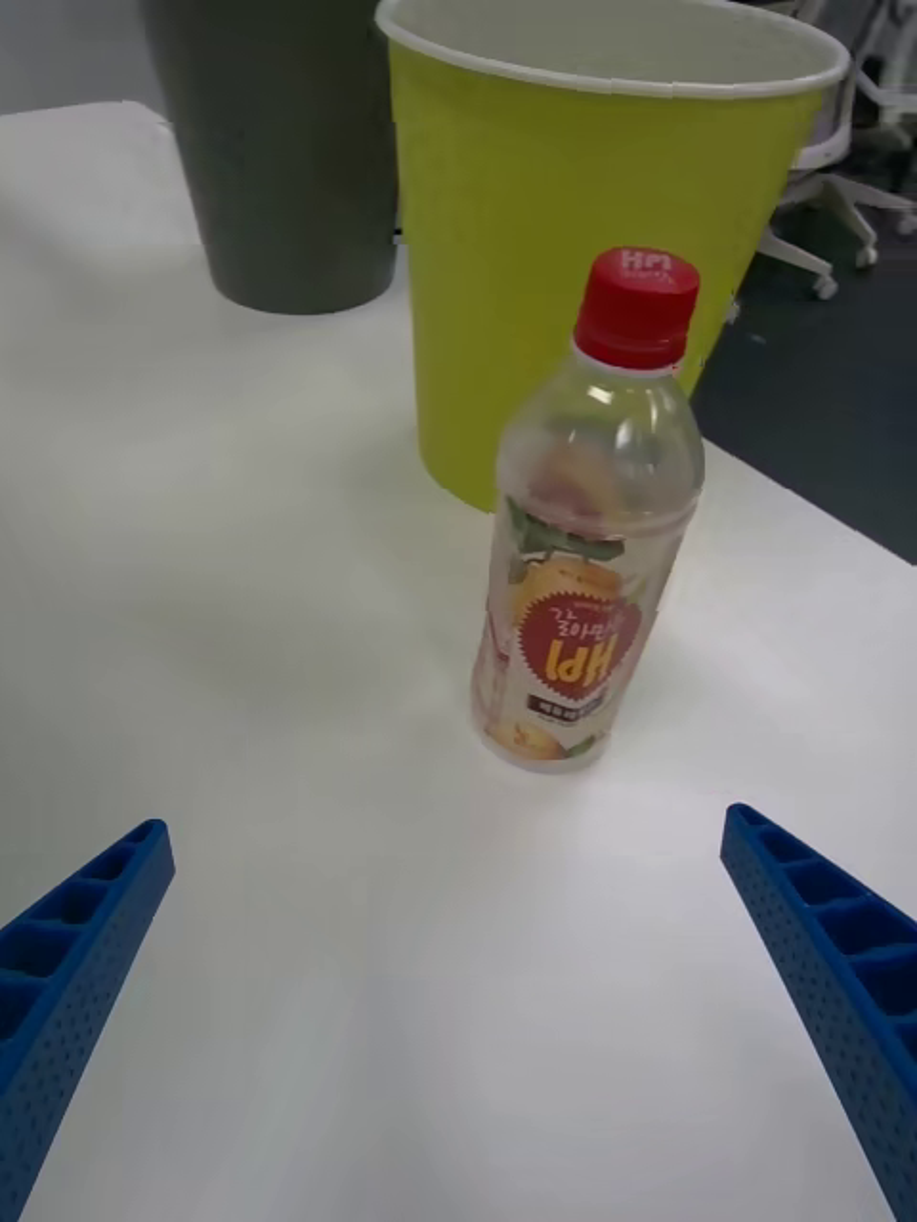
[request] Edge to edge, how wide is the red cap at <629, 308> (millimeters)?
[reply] 29mm.
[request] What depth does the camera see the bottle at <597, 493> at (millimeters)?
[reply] 226mm.
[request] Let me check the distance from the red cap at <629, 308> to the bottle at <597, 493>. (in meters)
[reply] 0.053m.
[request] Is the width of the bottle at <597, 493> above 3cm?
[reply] Yep.
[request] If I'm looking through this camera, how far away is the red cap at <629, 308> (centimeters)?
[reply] 19.8cm.
